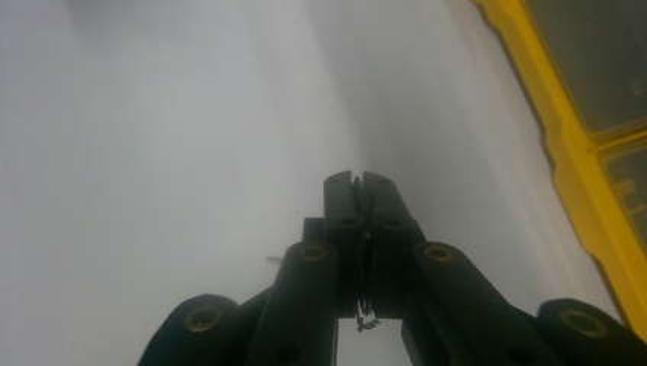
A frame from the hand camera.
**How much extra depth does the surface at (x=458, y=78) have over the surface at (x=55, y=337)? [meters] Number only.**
0.044

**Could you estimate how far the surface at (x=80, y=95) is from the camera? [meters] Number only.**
0.214

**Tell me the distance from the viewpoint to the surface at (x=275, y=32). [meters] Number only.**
0.230

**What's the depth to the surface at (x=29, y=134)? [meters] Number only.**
0.208

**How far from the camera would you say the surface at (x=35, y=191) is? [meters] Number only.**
0.202

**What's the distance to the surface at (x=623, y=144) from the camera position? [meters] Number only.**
0.183

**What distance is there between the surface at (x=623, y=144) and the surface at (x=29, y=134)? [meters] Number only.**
0.353

